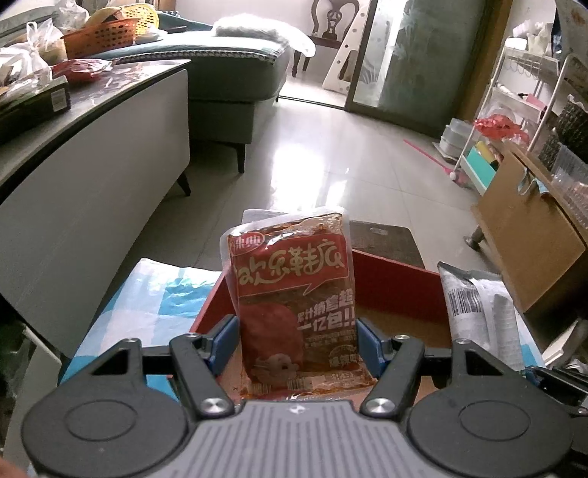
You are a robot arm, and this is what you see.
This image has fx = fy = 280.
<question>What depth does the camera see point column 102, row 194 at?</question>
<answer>370 mm</answer>
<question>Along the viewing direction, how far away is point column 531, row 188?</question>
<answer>519 mm</answer>
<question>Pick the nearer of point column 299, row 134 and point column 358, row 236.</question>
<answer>point column 358, row 236</answer>
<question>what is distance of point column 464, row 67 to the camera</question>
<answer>1279 mm</answer>
